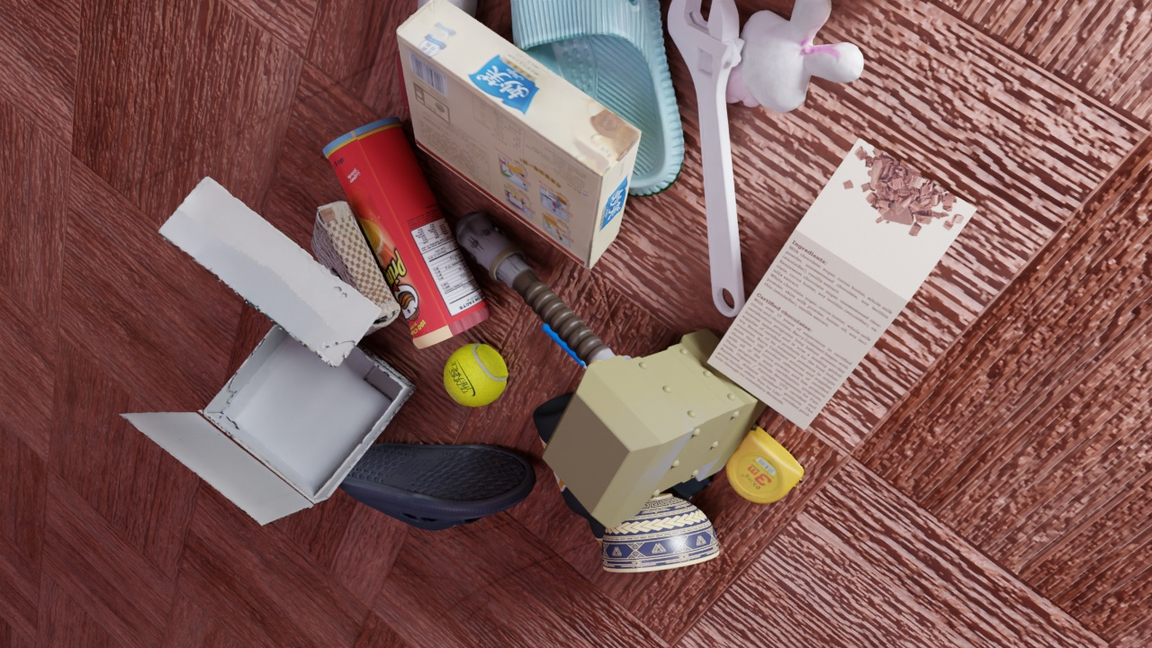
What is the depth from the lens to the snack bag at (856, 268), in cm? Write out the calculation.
Edge pixels: (919, 172), (759, 398)
True size parallel to the image plane: about 21.5 cm
Apparent size = sqrt((919 - 759)^2 + (398 - 172)^2) = 277 px
Focal length: about 830 px
Depth = focal length * true size / apparent size = 830 * 21.5 / 277 = 64.4 cm
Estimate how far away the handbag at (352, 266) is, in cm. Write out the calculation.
Edge pixels: (319, 206), (380, 328)
True size parallel to the image plane: about 14.0 cm
Apparent size = sqrt((380 - 319)^2 + (328 - 206)^2) = 136 px
Depth = focal length * true size / apparent size = 830 * 14.0 / 136 = 85.4 cm
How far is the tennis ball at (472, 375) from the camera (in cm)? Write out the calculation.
Edge pixels: (443, 375), (508, 375)
True size parallel to the image plane: about 6.8 cm
Apparent size = 508 - 443 = 65 px
Depth = focal length * true size / apparent size = 830 * 6.8 / 65 = 86.8 cm
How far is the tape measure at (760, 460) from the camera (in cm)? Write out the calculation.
Edge pixels: (742, 440), (795, 486)
True size parallel to the image plane: about 6.5 cm
Apparent size = sqrt((795 - 742)^2 + (486 - 440)^2) = 70 px
Depth = focal length * true size / apparent size = 830 * 6.5 / 70 = 77.1 cm
